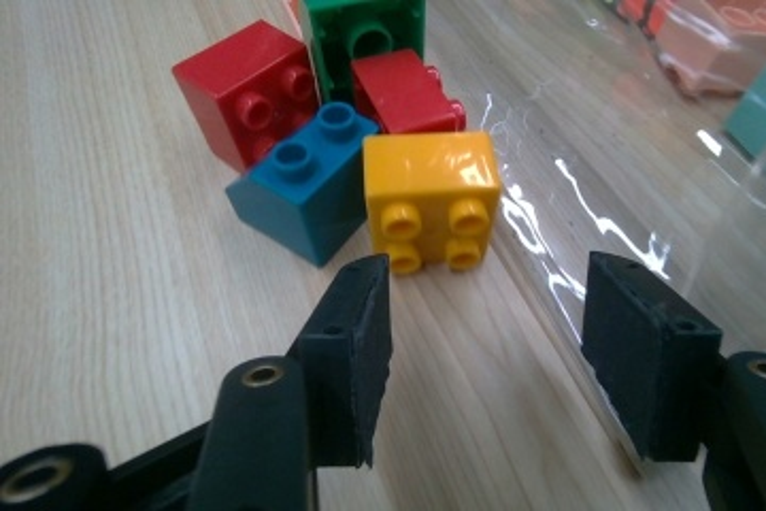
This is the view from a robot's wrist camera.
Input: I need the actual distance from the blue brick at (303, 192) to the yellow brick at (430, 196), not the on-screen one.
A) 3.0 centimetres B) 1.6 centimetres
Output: A) 3.0 centimetres
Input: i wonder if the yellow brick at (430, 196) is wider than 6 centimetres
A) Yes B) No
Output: B) No
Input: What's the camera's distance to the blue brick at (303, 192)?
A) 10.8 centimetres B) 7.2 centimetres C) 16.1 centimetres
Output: A) 10.8 centimetres
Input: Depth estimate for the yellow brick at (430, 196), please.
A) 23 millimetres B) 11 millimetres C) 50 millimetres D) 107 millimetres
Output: D) 107 millimetres
